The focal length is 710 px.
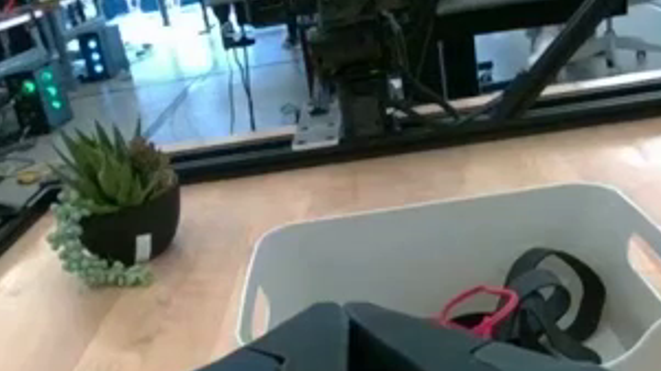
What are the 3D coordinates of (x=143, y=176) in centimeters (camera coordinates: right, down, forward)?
(-15.4, -0.7, 57.5)

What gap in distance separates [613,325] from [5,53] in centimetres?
474.4

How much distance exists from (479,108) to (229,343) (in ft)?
1.413

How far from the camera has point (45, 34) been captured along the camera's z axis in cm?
444.7

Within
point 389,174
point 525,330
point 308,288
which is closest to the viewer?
point 525,330

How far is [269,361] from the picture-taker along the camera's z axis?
75 mm

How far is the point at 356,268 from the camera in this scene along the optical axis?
42.1cm

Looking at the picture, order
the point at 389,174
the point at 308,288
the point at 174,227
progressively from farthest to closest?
the point at 389,174 → the point at 174,227 → the point at 308,288

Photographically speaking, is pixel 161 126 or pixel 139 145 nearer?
pixel 139 145

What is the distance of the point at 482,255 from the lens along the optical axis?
0.417 metres

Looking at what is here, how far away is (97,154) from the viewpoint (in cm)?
54.3

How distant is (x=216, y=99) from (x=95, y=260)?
10.440ft

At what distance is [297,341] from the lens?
3.23 inches

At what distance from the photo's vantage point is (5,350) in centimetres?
49.6

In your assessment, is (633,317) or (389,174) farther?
(389,174)

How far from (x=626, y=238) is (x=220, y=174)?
482 millimetres

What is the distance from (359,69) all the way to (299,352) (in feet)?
2.242

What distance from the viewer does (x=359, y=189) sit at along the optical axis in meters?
0.682

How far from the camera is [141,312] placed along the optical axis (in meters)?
0.519

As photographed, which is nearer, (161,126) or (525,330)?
(525,330)

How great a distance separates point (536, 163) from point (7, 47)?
450.8 centimetres

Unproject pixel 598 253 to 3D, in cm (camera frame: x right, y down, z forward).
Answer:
(14.5, 3.8, 40.1)

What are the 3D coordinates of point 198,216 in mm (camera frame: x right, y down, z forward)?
(-128, 30, 681)
